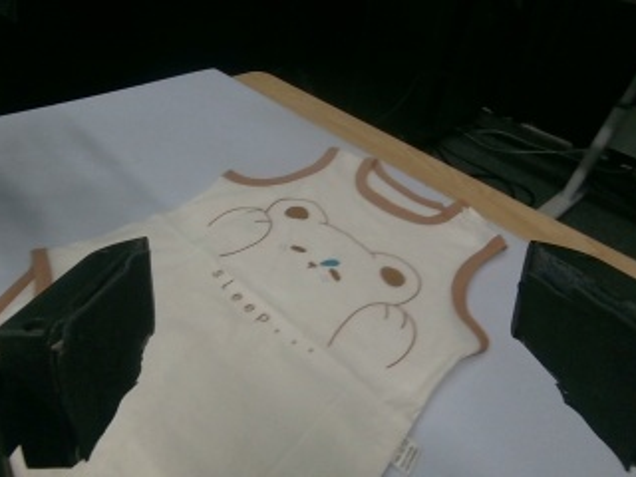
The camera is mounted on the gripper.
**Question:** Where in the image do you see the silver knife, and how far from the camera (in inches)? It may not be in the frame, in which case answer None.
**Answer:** None

